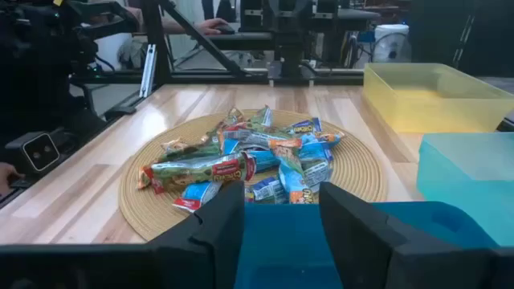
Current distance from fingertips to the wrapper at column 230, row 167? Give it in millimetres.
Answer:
196 millimetres
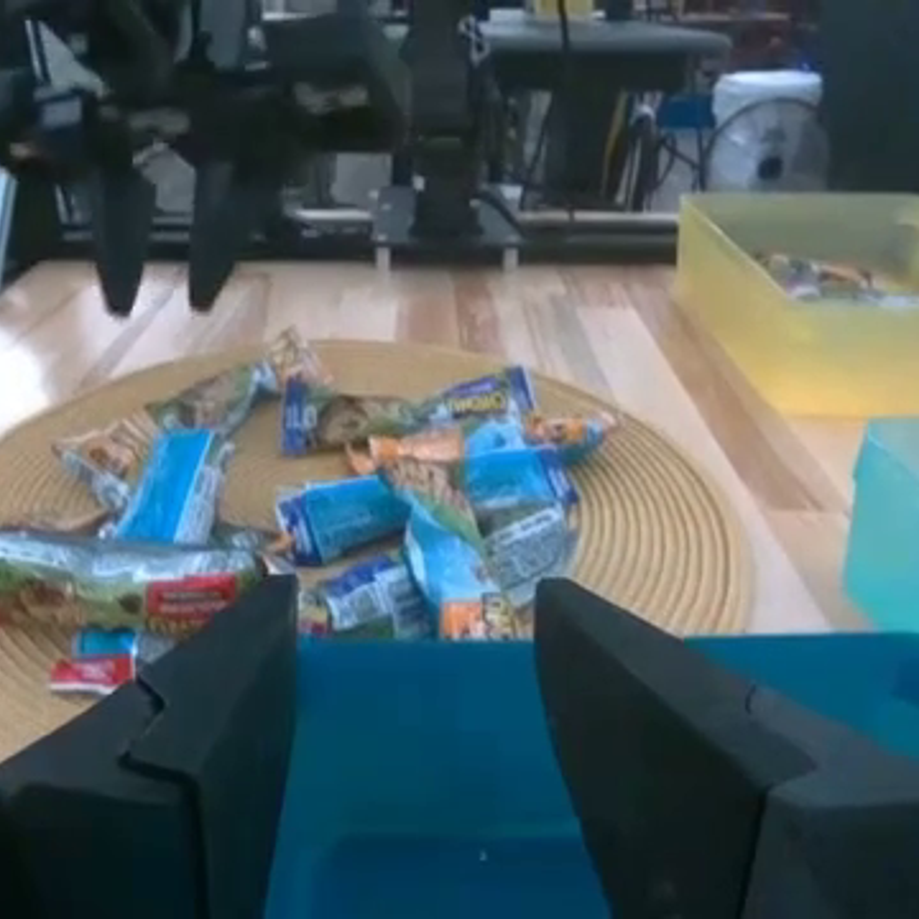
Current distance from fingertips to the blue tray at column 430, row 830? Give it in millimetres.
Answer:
154 millimetres
